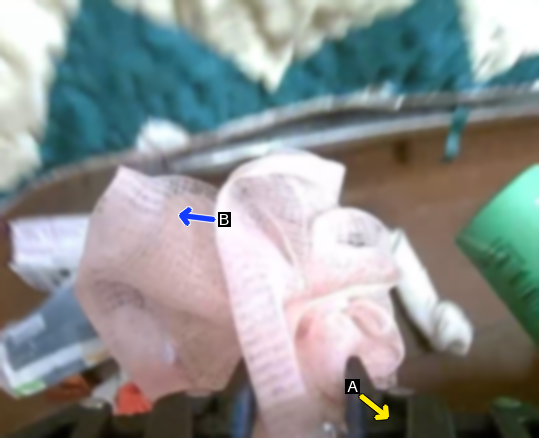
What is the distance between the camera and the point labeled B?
~14.2cm
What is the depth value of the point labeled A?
~9.6cm
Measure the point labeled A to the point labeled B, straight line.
~8.1cm
